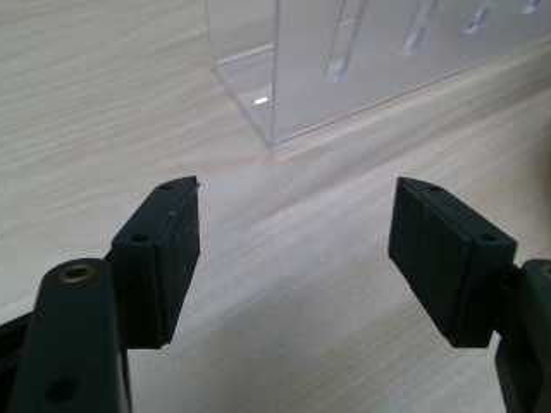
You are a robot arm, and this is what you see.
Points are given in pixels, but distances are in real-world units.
what is distance between pixel (386, 233) and pixel (40, 78) Answer: approx. 192 mm
checking depth order, pixel (477, 181) or pixel (393, 281) nearer the camera? Answer: pixel (393, 281)
From pixel (393, 281), how far is pixel (195, 26)? Answer: approx. 185 mm
How long would a straight line from pixel (477, 181) to pixel (167, 61) be? Answer: approx. 170 mm
